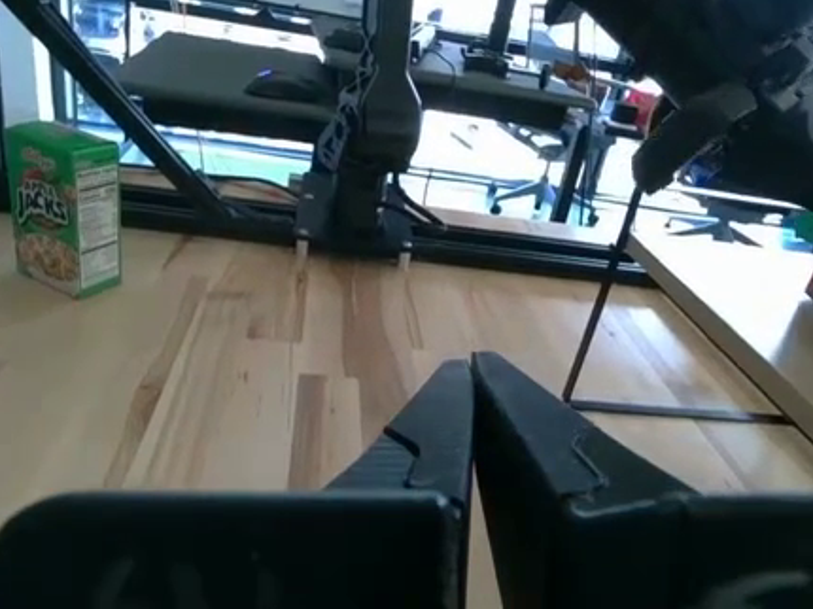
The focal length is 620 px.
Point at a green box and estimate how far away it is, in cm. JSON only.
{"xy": [65, 208], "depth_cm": 45.5}
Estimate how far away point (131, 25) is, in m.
3.136
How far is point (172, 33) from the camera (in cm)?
127.6
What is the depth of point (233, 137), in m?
0.953
